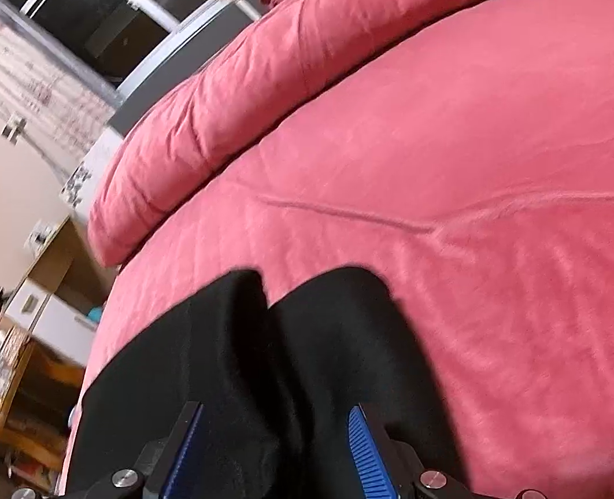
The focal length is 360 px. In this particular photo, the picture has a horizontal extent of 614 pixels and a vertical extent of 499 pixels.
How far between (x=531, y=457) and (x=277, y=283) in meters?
0.239

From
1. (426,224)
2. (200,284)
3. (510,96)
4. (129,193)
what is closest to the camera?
(426,224)

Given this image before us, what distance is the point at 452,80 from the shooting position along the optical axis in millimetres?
363

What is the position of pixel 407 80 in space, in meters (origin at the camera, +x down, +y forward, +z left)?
(-0.238, 0.438, -0.140)

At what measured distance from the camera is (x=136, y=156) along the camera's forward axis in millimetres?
703

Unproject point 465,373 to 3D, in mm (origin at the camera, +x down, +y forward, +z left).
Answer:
(60, 160, -82)

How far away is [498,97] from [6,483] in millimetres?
1912

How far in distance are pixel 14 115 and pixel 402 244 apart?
7.809 feet

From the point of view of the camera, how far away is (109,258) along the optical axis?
0.794 m

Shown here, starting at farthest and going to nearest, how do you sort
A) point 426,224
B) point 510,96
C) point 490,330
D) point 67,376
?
point 67,376
point 510,96
point 426,224
point 490,330

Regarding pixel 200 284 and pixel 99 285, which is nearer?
pixel 200 284

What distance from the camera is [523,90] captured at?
0.272m

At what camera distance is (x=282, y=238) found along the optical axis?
352 mm

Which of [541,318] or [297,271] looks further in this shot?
[297,271]

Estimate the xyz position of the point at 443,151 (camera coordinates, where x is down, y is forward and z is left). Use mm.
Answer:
(-87, 283, -117)

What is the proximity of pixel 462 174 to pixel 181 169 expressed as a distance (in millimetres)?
587

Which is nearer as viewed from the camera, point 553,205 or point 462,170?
point 553,205

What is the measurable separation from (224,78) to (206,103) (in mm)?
62

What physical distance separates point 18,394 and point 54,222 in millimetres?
1190

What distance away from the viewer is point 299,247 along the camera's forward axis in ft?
1.053

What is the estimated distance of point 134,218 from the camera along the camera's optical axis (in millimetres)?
738

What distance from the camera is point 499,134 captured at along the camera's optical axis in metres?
0.255

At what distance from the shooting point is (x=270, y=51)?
0.603m
